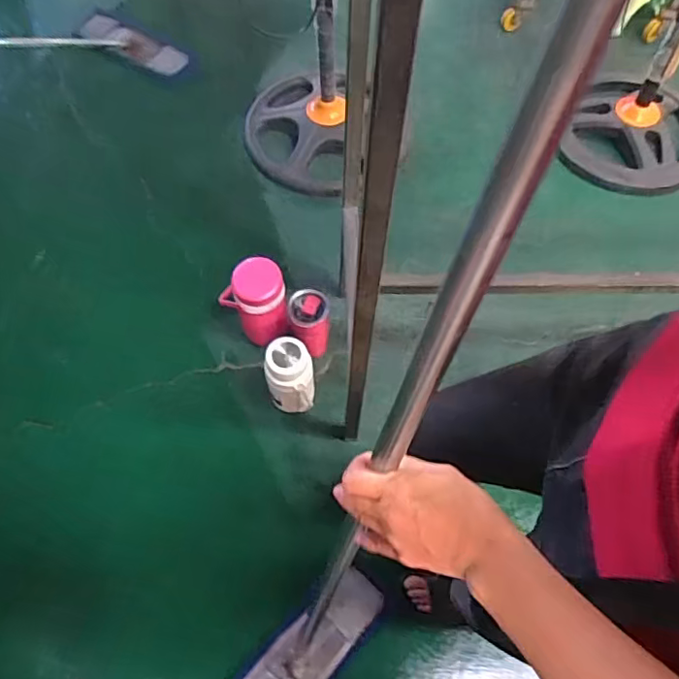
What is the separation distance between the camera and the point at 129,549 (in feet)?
3.735

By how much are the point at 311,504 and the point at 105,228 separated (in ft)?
4.105

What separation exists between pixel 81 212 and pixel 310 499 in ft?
4.181

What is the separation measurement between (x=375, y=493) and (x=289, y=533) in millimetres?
801

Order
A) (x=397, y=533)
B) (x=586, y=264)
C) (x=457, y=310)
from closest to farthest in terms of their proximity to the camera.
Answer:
(x=457, y=310) → (x=397, y=533) → (x=586, y=264)

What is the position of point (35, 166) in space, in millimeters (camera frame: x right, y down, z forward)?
(-937, -532, 1742)

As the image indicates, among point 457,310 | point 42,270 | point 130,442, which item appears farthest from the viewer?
point 42,270

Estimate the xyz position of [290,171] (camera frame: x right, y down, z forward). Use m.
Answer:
(-0.137, -0.470, 1.590)

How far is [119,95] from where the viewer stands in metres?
1.784

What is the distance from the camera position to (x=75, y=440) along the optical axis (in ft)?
4.134

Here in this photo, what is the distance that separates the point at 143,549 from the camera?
1.132 metres

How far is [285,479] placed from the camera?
3.958ft

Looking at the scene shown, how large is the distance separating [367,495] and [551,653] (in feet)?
0.510

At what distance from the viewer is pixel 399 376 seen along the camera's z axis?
131.7 cm

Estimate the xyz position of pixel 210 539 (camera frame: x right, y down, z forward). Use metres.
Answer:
(-0.260, 0.405, 1.136)

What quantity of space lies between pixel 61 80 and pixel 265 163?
2.299 feet

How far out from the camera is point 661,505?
1.071 ft

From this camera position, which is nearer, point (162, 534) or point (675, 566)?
point (675, 566)

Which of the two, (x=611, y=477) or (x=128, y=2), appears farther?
(x=128, y=2)

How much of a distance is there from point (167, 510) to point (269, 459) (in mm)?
233

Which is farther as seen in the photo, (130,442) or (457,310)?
(130,442)

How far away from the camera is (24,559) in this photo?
1.153 m

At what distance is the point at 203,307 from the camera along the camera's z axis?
150.9 centimetres
